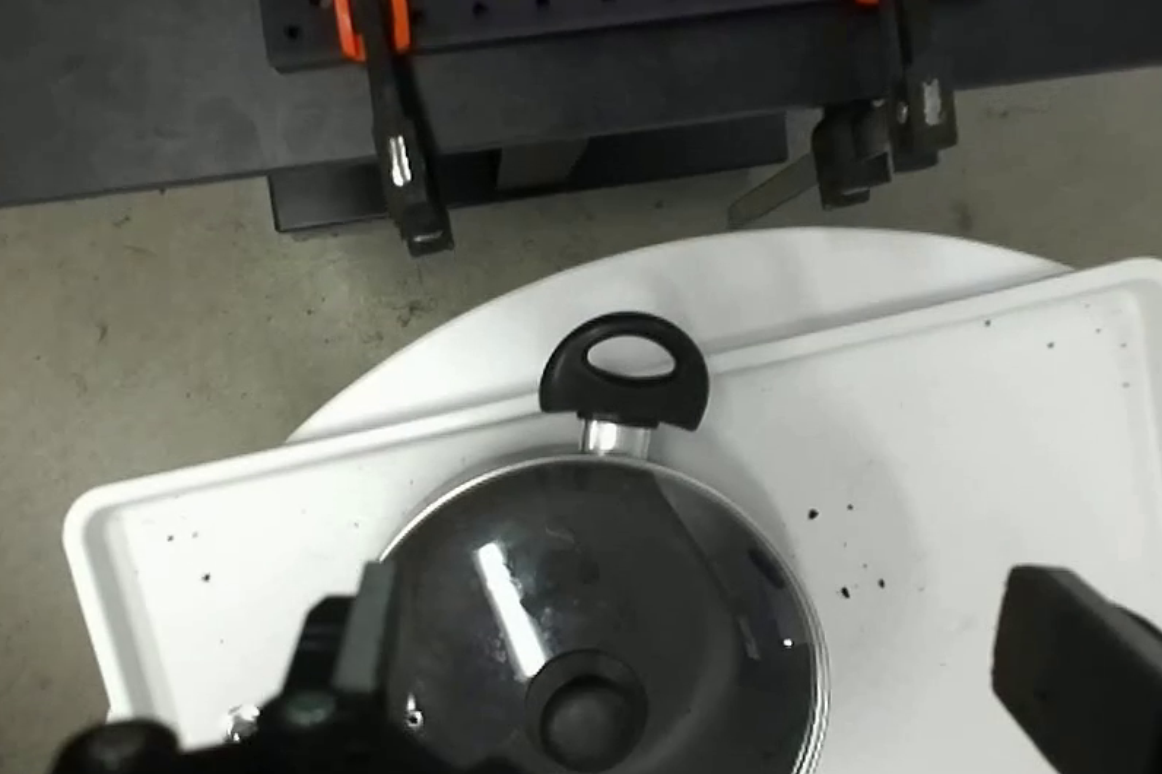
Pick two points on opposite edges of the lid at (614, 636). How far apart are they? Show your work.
Real span ≈ 23.8 cm
Edge pixels: (390, 548), (819, 716)
Span in pixels = √((819 − 390)² + (716 − 548)²) = 461 px
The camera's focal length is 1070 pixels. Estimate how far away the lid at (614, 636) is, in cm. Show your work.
Distance from the camera = focal length × real span ÷ span in pixels = 1070 × 23.8 ÷ 461 = 55.2 cm
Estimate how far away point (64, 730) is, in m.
1.677
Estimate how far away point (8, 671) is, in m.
1.667
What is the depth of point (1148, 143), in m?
1.374
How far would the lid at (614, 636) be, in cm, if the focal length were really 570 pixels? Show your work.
Distance from the camera = focal length × real span ÷ span in pixels = 570 × 23.8 ÷ 461 = 29.4 cm
